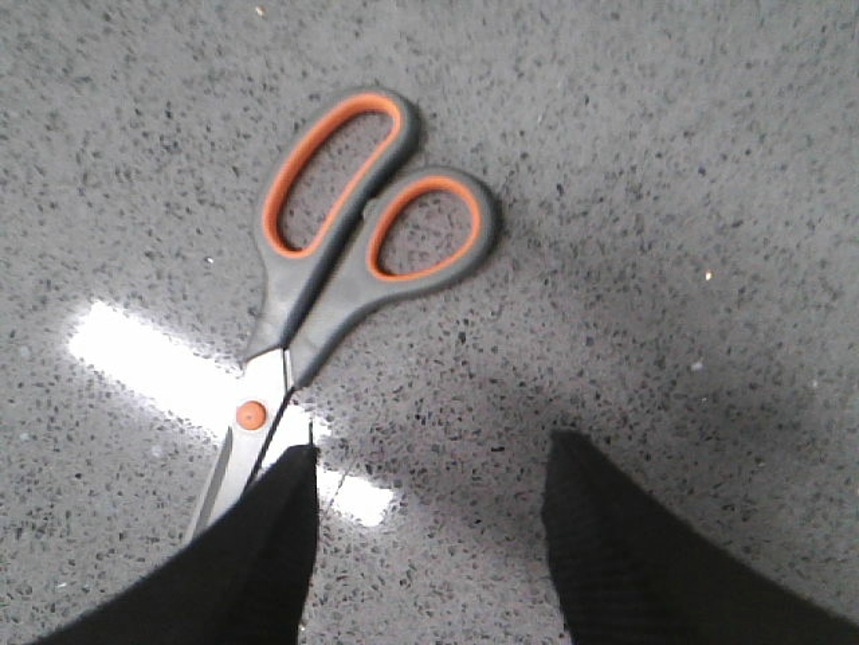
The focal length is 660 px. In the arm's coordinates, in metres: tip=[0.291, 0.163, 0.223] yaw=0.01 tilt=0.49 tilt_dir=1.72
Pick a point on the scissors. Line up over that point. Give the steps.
Scissors: at (324, 285)
Where the gripper would land: (460, 440)
Error right in the picture ≈ -0.043 m
Error up in the picture ≈ 0.054 m
Picture right, in the arm's axes = (cos(yaw), sin(yaw)) = (cos(0.01), sin(0.01)) = (1.000, 0.010)
Picture up, in the arm's axes = (-sin(yaw), cos(yaw)) = (-0.010, 1.000)
Move = error right * picture right + error up * picture up = -0.043 * (1.000, 0.010) + 0.054 * (-0.010, 1.000) = (-0.044, 0.054) m
Target = tip + move = (0.291, 0.163) + (-0.044, 0.054) = (0.247, 0.217) m
Distance to move = sqrt((-0.044)^2 + 0.054^2) = 0.070 m
Already lined up (within 0.02 m)? 0.070 >= 0.02, so no
